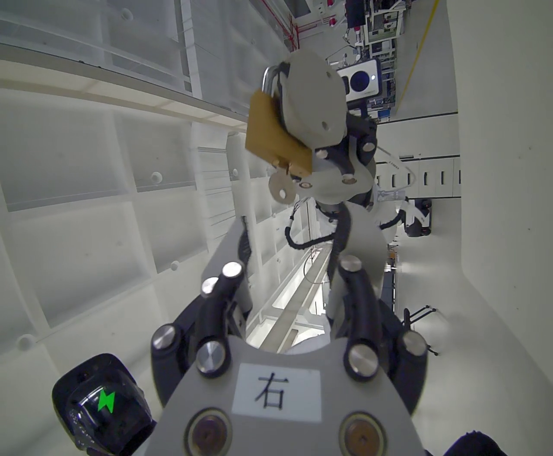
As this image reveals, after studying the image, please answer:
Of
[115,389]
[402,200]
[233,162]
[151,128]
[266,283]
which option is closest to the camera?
[402,200]

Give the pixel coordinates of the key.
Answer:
[282, 190]

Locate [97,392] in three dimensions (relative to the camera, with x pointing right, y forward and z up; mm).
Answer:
(-422, 431, -410)

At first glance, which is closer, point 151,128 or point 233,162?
point 151,128

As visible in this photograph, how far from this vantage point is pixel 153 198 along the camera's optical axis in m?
2.763

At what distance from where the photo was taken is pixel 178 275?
306.0cm

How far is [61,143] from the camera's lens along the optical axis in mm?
1848

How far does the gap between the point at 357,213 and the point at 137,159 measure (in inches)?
123.44

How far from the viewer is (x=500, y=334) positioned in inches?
55.65

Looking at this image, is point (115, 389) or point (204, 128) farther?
point (204, 128)

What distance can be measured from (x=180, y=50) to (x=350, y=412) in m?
4.186

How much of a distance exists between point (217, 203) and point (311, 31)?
4898 millimetres

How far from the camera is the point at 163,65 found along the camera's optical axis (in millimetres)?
2798

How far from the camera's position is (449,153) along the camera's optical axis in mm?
1799

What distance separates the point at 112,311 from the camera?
7.254 ft

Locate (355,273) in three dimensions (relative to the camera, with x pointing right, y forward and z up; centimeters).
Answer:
(3.1, 8.3, -2.2)

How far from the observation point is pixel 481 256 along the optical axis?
368 mm

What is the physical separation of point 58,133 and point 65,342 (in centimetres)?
202.3
